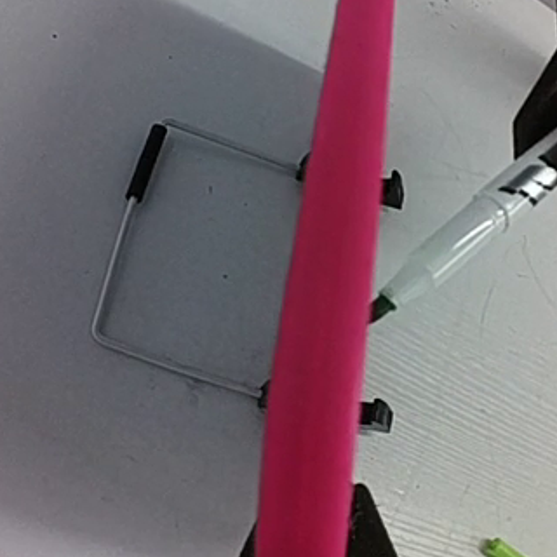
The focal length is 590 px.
If the arm must stay on the far side of the pink bar at (300, 474) from the small green marker cap at (498, 552), which side of the pink bar at (300, 474) should it be on, right or left? left
Moving sideways at a steady speed, the small green marker cap at (498, 552) would exit the picture quickest by heading which way, right or left? right
